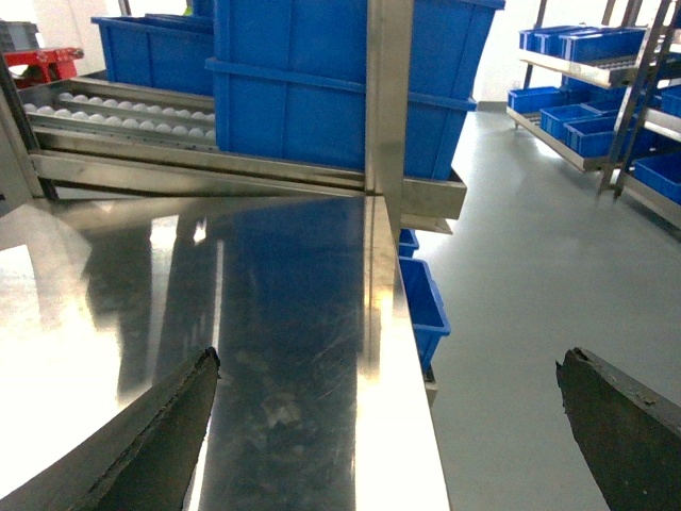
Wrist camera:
[request] Under 30 mm from the camera, the spot at (76, 450)? (yes/no)
[reply] no
[request] Distance of the spot at (50, 190) from camera < 1000 mm? (yes/no)
[reply] yes
[request] What's the depth to the spot at (166, 170), in millimeters?
[reply] The spot at (166, 170) sits about 743 mm away.
[request] How far does the camera sit from the spot at (324, 38), in millimeters?
[reply] It's 710 mm away.
[request] From the viewpoint of this shot, is the spot at (315, 186) under 1800 mm away? (yes/no)
[reply] yes
[request] Using depth, how far is the spot at (333, 88) from the spot at (76, 450), in millimeters?
[reply] Approximately 759 mm.
